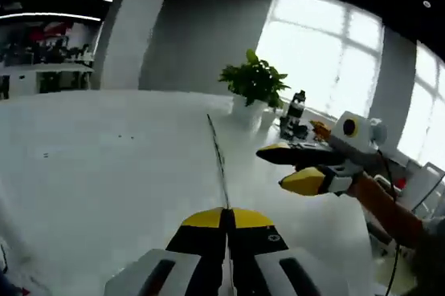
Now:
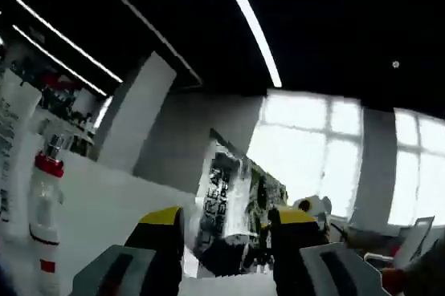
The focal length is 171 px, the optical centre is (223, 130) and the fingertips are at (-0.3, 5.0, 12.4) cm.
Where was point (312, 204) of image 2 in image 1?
[357, 127]
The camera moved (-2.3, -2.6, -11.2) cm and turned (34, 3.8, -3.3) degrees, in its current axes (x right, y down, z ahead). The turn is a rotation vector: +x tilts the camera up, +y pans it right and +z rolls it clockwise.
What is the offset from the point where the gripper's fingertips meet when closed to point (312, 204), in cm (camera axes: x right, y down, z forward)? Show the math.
In image 1: (357, 127)
Lens distortion: too large to triangulate
Depth: about 26.6 cm
Right of the camera: about 16.5 cm
Down from the camera: about 13.8 cm
Offset = (right, down, depth) - fingertips = (16.5, 13.8, 26.6) - (-0.3, 5.0, 12.4) = (16.8, 8.8, 14.2) cm
Between the fingers? no
